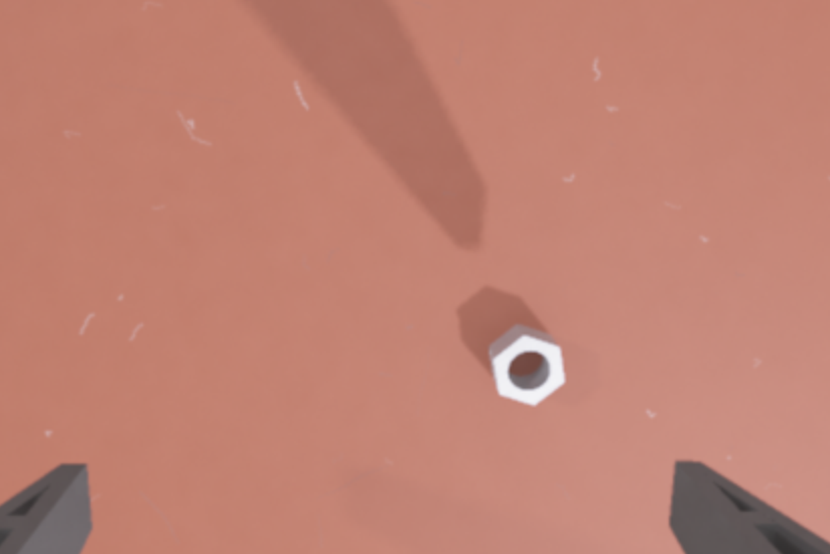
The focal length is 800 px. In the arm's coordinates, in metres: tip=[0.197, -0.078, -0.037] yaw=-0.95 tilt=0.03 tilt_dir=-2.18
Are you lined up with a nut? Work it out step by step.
Nut: at (538, 377)
Where the gripper would land: (377, 404)
Error right in the image ≈ 0.032 m
Error up in the image ≈ 0.008 m
Image right, in the arm's axes = (cos(yaw), sin(yaw)) = (cos(-0.95), sin(-0.95)) = (0.582, -0.813)
Image up, in the arm's axes = (-sin(yaw), cos(yaw)) = (0.813, 0.582)
Move = error right × image right + error up × image up = 0.032 × (0.582, -0.813) + 0.008 × (0.813, 0.582) = (0.025, -0.021) m
Target = tip + move = (0.197, -0.078) + (0.025, -0.021) = (0.222, -0.099) m
Length of the move = √(0.025² + (-0.021)²) = 0.033 m
Lined up (within 0.02 m)? 0.033 ≥ 0.02, so no
